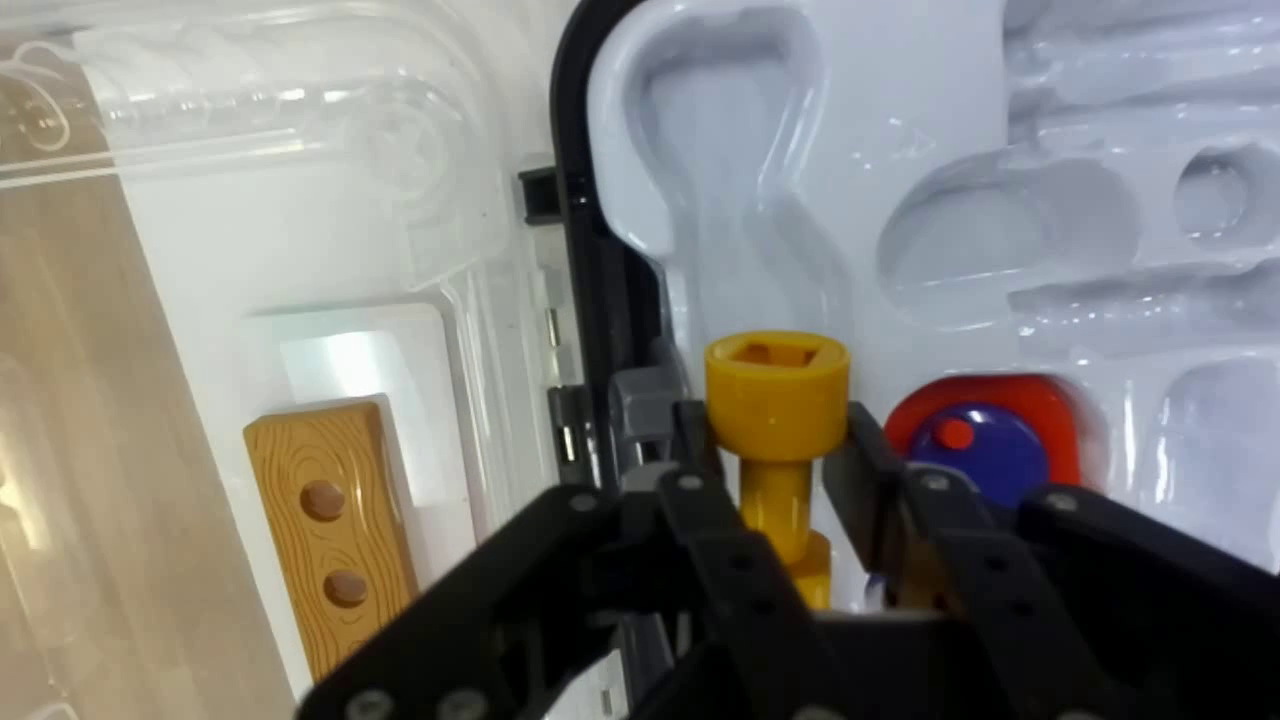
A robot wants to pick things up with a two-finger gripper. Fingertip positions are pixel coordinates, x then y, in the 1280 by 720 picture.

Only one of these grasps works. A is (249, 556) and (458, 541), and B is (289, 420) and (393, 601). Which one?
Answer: A

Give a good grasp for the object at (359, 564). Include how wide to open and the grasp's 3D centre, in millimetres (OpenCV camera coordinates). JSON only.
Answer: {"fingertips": [[259, 541], [437, 518]], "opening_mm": 61, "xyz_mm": [-96, 55, 240]}

